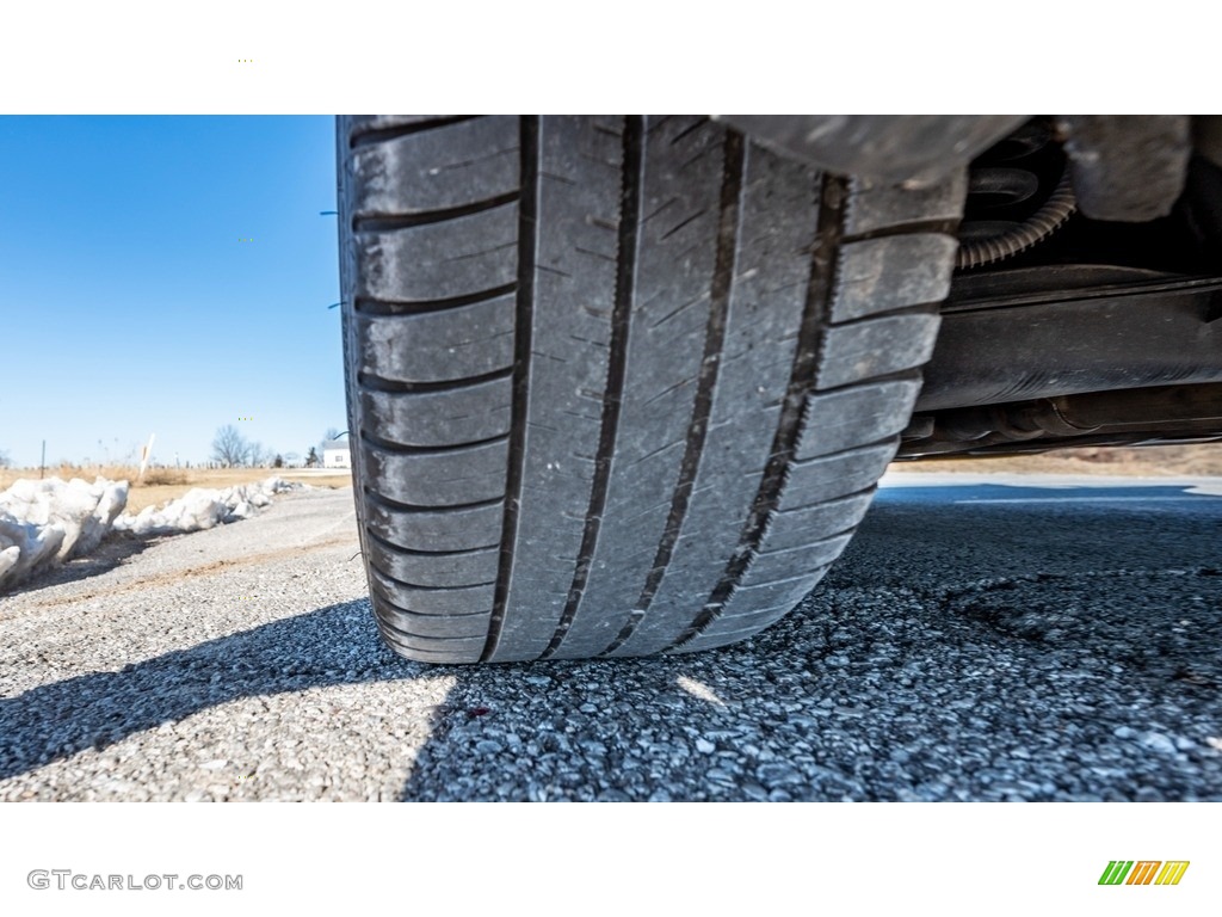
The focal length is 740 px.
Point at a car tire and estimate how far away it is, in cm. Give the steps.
Position in the image: (616, 375)
Edges: (357, 454), (949, 277)
Span in the image = √((949 − 357)² + (454 − 277)²) = 618 px
Physical span ≈ 22.0 cm
Distance from the camera = focal length × physical span ÷ span in the image = 740 × 22.0 ÷ 618 = 26.3 cm
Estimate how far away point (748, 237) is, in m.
0.24
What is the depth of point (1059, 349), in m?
0.34
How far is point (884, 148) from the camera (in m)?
0.18
